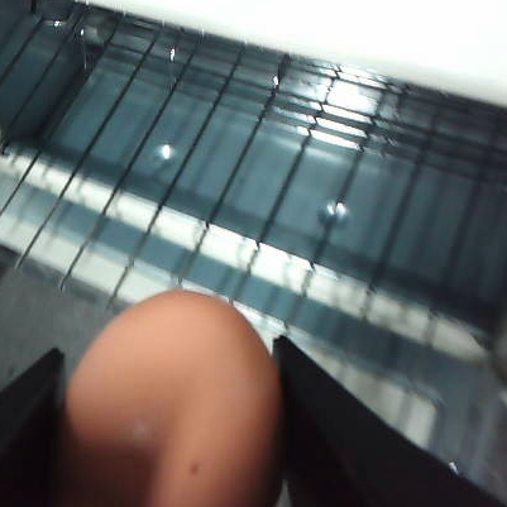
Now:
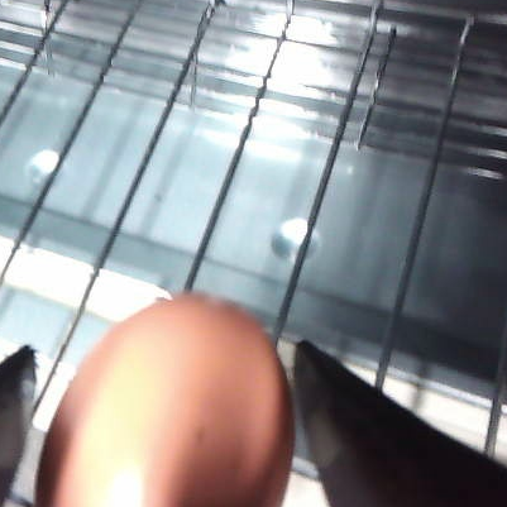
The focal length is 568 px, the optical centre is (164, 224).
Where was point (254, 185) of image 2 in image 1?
[309, 177]
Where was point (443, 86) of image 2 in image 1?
[444, 118]
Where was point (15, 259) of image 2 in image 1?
[150, 212]
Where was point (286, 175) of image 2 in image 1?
[331, 171]
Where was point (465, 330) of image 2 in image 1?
[442, 279]
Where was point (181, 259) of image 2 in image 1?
[257, 222]
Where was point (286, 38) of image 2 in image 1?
[338, 78]
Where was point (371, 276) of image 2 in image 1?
[383, 241]
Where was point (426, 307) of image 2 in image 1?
[418, 263]
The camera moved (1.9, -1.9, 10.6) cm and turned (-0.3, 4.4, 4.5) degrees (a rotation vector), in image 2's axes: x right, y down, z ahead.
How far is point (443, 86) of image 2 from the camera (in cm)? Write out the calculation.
In image 1: (444, 118)
Lens distortion: small
With the camera's turn undone = (444, 118) rotated by (0.3, -4.4, -4.5) degrees = (383, 99)
Parallax in x = 383 - 443 = -60 px
Pixels from centre = 383 - 164 = 219 px
Depth = (focal length * move right - pixels from centre * move ahead) / parallax = (568 * 1.9 - 219 * 10.6) / (-60) = (1079.2 - 2321.4) / (-60) = -1242.2 / (-60) = 20.7 cm
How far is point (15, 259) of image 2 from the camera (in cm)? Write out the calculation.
In image 1: (150, 212)
Lens distortion: small
With the camera's turn undone = (150, 212) rotated by (0.3, -4.4, -4.5) degrees = (105, 212)
Parallax in x = 105 - 15 = 90 px
Pixels from centre = 105 - 164 = -59 px
Depth = (focal length * move right - pixels from centre * move ahead) / parallax = (568 * 1.9 - (-59) * 10.6) / 90 = (1079.2 - (-625.4)) / 90 = 1704.6 / 90 = 18.9 cm
